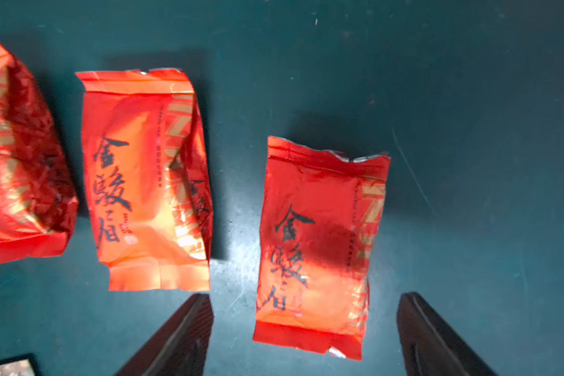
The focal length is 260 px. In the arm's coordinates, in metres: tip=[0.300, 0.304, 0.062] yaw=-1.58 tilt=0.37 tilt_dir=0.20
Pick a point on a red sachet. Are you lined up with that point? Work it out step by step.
Red sachet: at (323, 190)
Where the gripper would land: (304, 270)
Gap right in the picture ~ 0.009 m
Gap up in the picture ~ 0.035 m
Picture right, in the arm's axes = (cos(yaw), sin(yaw)) = (cos(-1.58), sin(-1.58)) = (-0.009, -1.000)
Picture up, in the arm's axes = (-sin(yaw), cos(yaw)) = (1.000, -0.009)
Move = gap right * picture right + gap up * picture up = 0.009 * (-0.009, -1.000) + 0.035 * (1.000, -0.009) = (0.035, -0.009) m
New position = tip + move = (0.300, 0.304) + (0.035, -0.009) = (0.335, 0.295) m
Distance to move = sqrt(0.035**2 + (-0.009)**2) = 0.036 m
Lined up (within 0.02 m)? 0.036 >= 0.02, so no
